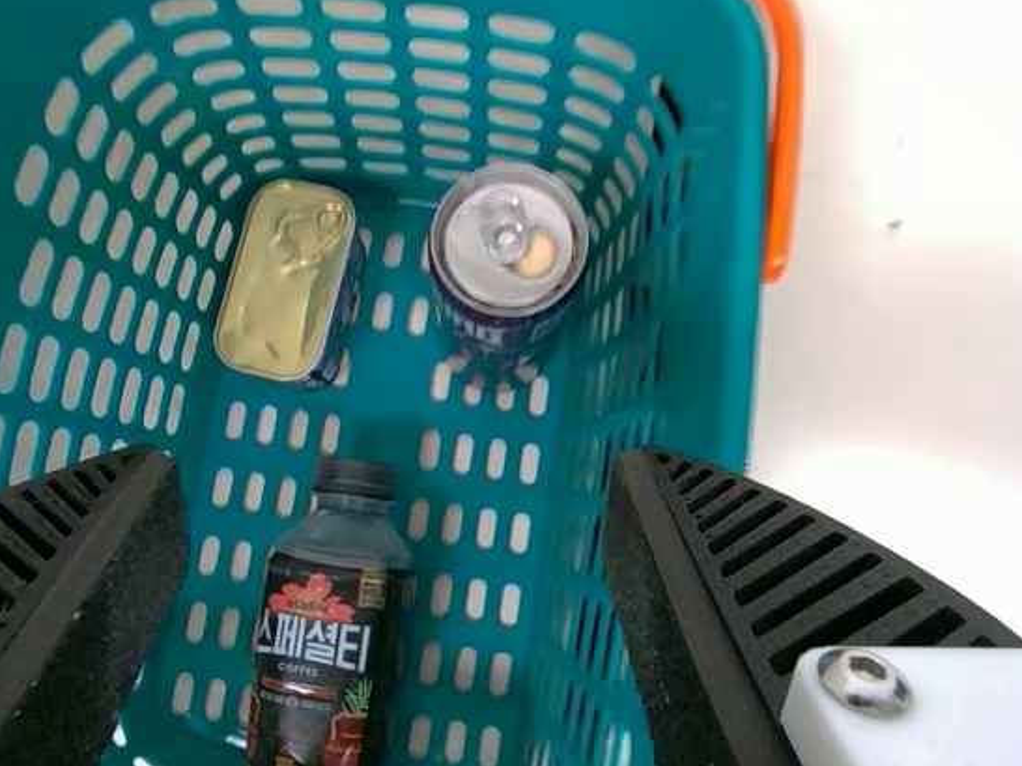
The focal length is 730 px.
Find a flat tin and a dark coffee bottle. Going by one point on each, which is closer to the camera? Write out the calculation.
Flat tin: pixel (284, 286), depth ~ 36.5 cm
Dark coffee bottle: pixel (320, 680), depth ~ 31.4 cm
Depths: 31.4 < 36.5
Closer: dark coffee bottle
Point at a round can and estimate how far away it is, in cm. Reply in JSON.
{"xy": [507, 251], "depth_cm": 25.4}
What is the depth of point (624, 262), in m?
0.307
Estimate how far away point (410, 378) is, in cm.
40.4
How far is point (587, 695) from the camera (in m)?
0.261
